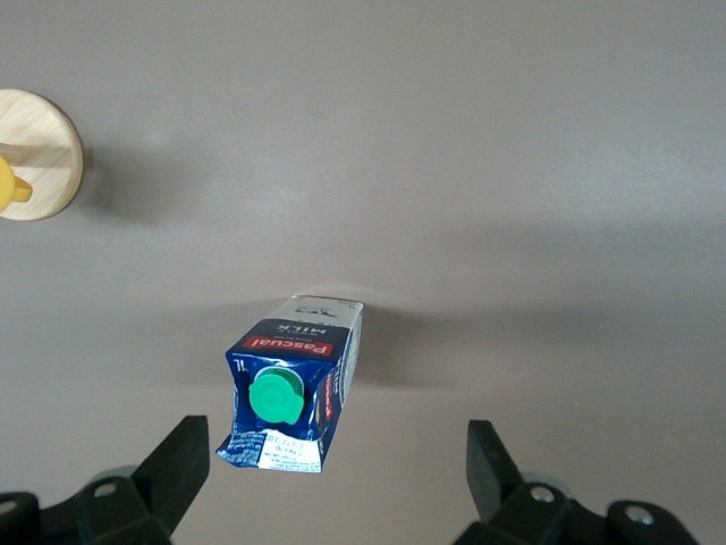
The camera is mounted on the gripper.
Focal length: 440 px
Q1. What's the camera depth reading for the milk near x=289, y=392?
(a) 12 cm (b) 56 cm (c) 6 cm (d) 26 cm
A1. (d) 26 cm

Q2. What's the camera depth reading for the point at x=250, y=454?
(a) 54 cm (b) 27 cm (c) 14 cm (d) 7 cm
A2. (b) 27 cm

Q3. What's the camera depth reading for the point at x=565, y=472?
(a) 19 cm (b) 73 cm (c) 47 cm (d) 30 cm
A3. (c) 47 cm

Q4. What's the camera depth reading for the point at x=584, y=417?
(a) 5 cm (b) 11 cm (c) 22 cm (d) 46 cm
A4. (d) 46 cm

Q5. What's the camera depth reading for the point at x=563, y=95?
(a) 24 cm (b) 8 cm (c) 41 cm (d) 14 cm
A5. (c) 41 cm

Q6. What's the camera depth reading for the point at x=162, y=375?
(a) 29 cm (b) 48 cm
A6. (b) 48 cm

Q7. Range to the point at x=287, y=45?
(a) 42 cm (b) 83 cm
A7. (a) 42 cm

